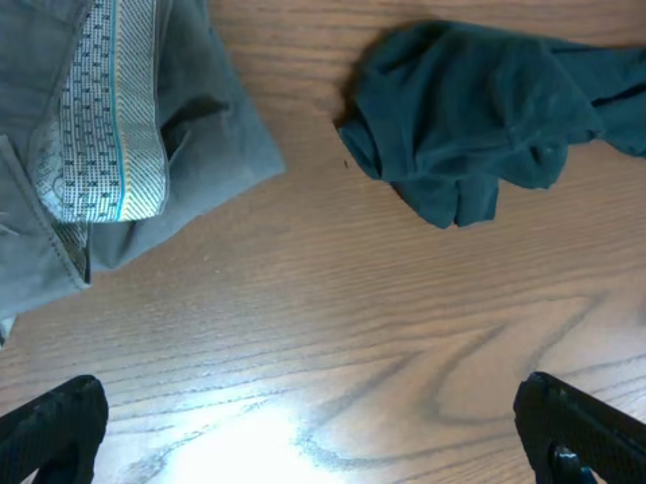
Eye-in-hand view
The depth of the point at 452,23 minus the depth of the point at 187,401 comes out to 70 mm.
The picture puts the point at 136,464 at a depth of 258 mm.
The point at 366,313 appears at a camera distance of 312 mm.
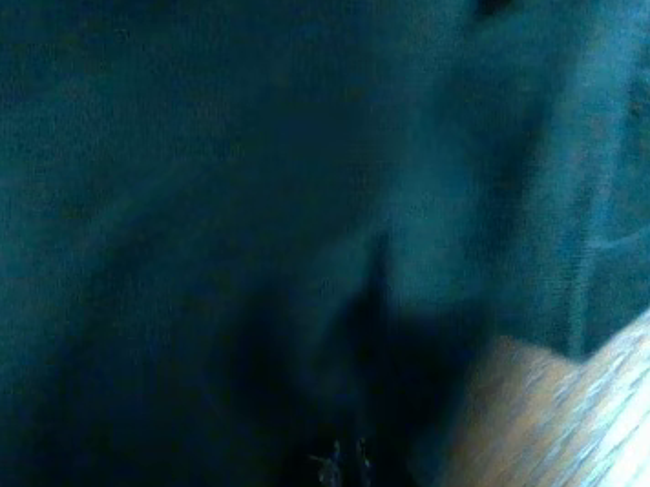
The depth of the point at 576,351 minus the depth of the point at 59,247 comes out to -25 mm.
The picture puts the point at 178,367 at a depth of 113 mm.
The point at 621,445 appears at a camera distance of 93 mm.
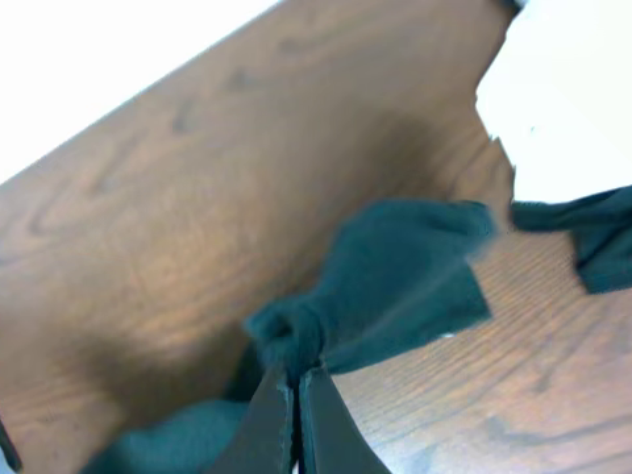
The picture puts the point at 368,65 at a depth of 490 mm.
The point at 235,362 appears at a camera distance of 443 mm.
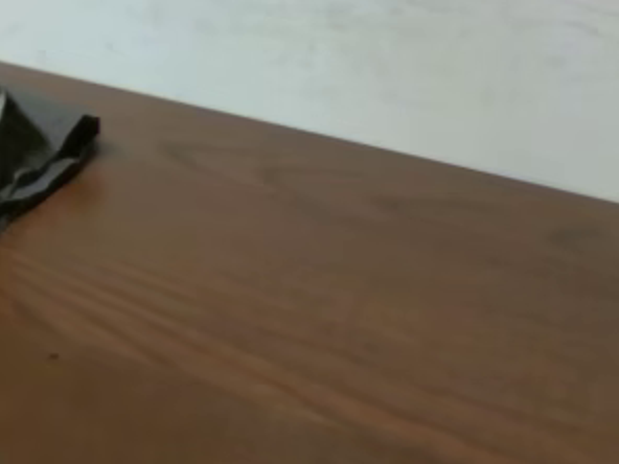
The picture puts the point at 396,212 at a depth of 536 mm.
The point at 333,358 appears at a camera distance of 379 mm.
